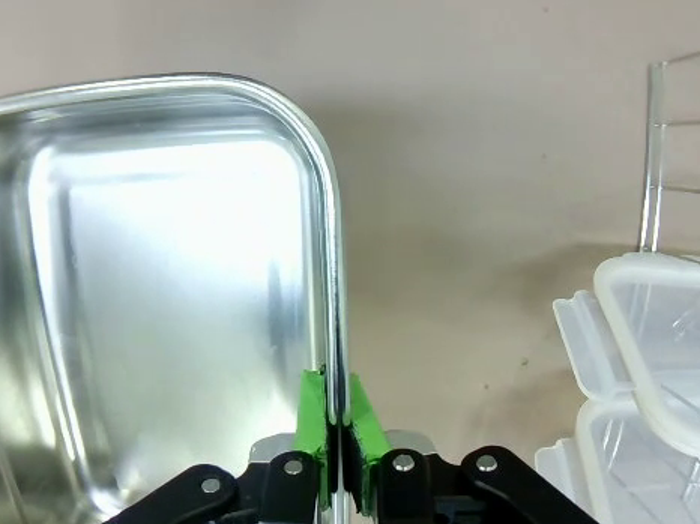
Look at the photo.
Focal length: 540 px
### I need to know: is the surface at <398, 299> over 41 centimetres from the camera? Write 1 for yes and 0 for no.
0

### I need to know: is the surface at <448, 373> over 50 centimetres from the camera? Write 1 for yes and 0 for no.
0

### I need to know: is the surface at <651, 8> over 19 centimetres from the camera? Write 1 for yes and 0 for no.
1

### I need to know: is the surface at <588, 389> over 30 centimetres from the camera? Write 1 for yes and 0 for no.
0

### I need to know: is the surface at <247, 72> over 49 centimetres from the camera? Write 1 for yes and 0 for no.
0

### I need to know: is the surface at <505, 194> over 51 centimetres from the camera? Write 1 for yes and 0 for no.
0

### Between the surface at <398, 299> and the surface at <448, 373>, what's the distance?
Around 5.5 centimetres

